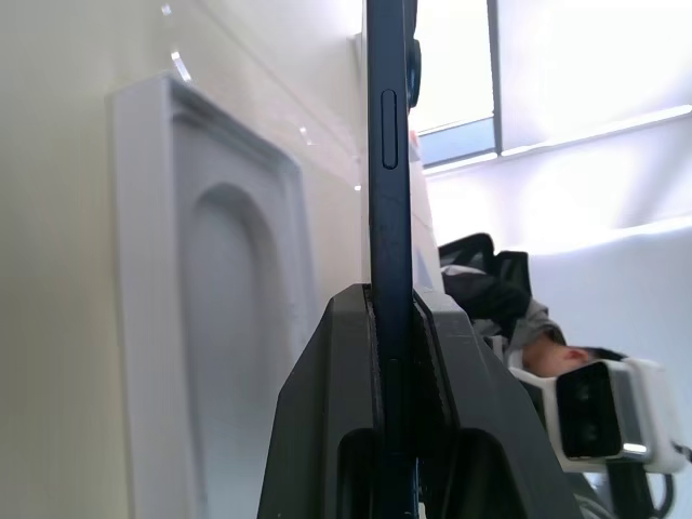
From where this photo was taken, how far away is the spot at x=123, y=189, in mm?

126 mm.

Which has the larger depth value, the spot at x=98, y=34 or the spot at x=3, y=95?

The spot at x=98, y=34.

Which one is closer to the lens, the spot at x=145, y=245 or the spot at x=302, y=412, in this image?

The spot at x=302, y=412.

Depth estimate for the spot at x=195, y=17, please. Report lengths in mm.

179 mm.

